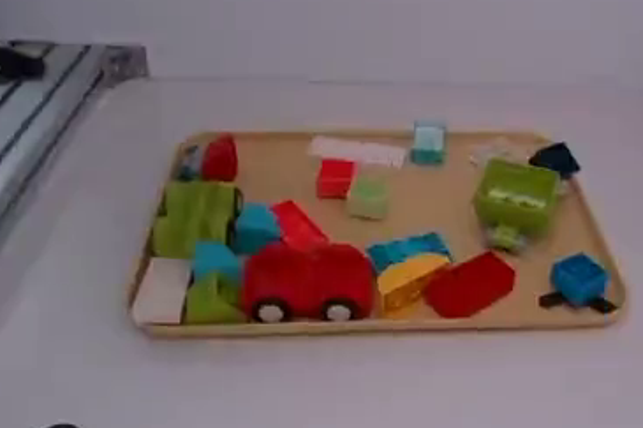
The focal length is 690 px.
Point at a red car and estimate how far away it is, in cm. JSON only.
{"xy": [325, 282], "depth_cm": 49.8}
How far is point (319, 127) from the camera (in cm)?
73.2
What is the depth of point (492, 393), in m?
0.47
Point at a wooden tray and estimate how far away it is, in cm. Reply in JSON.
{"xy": [430, 198], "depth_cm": 63.5}
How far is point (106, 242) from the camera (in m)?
0.56
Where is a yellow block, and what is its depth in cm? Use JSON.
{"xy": [404, 279], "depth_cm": 50.4}
